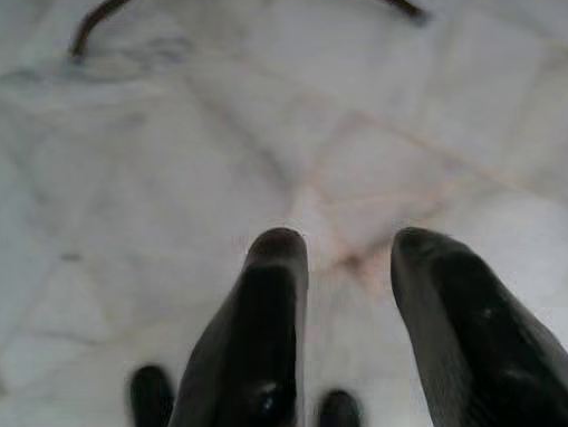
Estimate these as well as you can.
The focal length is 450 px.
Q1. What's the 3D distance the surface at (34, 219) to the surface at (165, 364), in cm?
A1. 37.0 cm

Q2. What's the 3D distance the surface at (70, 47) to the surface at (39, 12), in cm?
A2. 10.8 cm

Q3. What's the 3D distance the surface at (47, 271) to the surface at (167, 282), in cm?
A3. 22.4 cm

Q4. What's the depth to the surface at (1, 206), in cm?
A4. 83.0 cm

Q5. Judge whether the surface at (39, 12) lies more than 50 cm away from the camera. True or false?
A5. True

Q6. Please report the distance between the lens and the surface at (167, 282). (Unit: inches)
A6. 28.0 in

